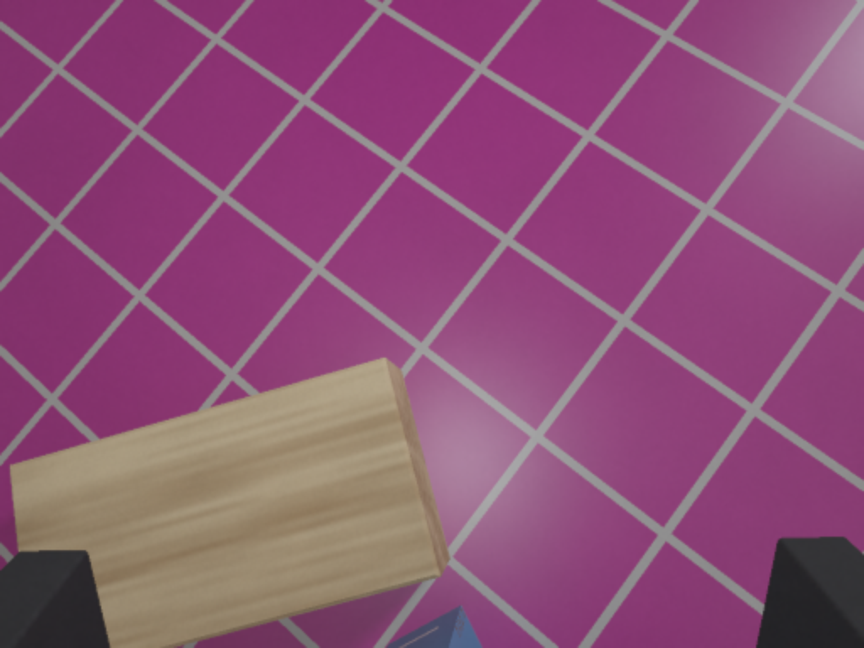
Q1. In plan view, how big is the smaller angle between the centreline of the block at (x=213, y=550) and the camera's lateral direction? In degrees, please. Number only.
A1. 15

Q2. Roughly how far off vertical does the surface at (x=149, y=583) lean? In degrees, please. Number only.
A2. 90

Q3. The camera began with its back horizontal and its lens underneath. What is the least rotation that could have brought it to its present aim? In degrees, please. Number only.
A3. 14

